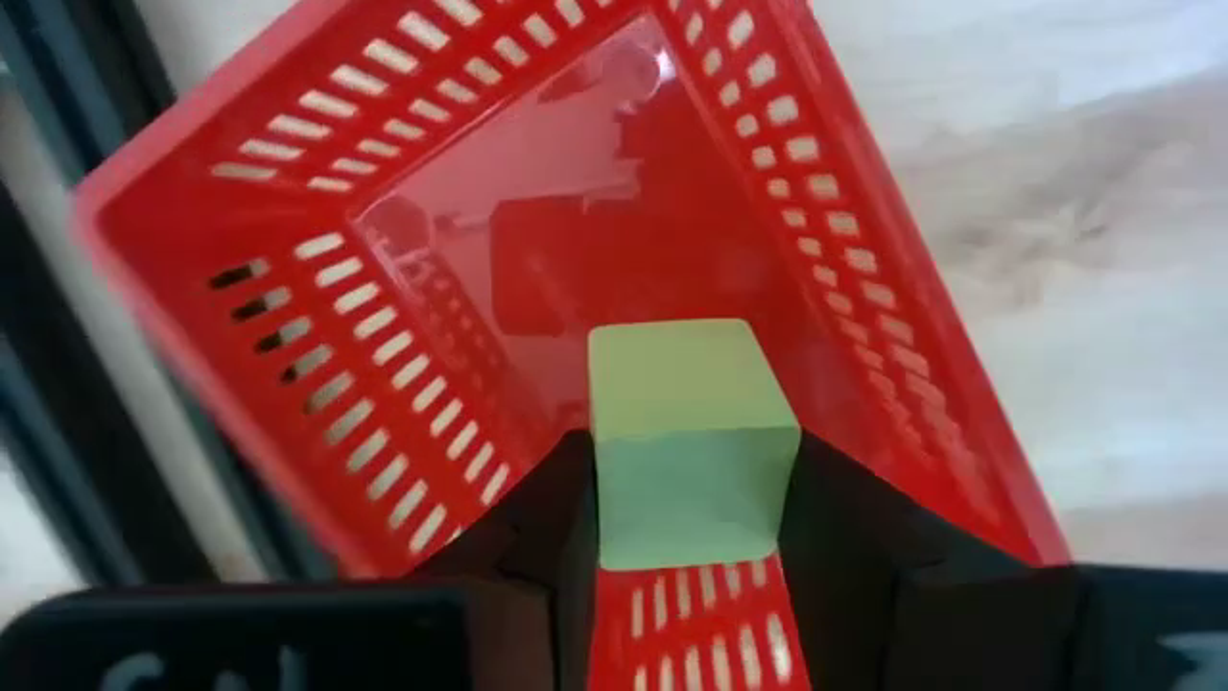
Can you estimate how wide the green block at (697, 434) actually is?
roughly 2.9 cm
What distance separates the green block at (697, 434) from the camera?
roughly 8.8 cm
